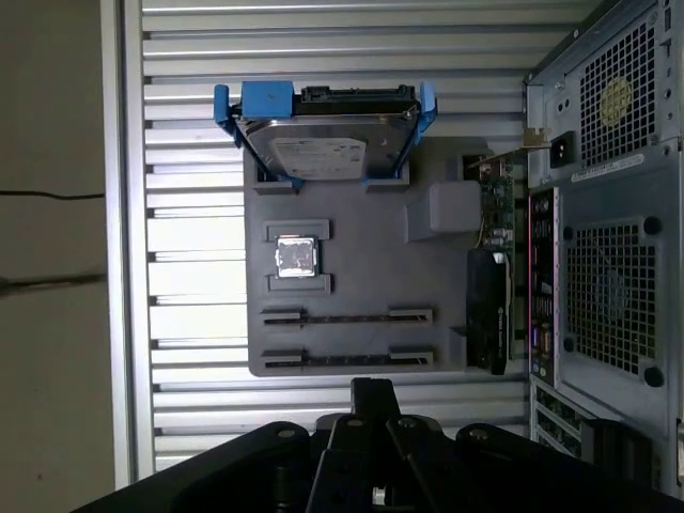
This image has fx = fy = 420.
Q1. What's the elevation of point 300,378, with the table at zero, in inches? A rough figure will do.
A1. approximately 0 in

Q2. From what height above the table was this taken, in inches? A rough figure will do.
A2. approximately 15 in

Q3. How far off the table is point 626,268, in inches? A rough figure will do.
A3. approximately 5 in

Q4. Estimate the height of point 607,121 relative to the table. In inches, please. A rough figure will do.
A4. approximately 4 in

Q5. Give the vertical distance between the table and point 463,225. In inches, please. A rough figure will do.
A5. approximately 6 in

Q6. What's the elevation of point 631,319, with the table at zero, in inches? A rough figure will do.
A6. approximately 5 in

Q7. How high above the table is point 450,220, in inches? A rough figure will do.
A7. approximately 6 in

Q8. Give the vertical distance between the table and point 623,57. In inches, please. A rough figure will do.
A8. approximately 4 in

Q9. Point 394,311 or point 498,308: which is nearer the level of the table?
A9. point 394,311

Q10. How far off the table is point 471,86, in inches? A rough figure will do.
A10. approximately 0 in

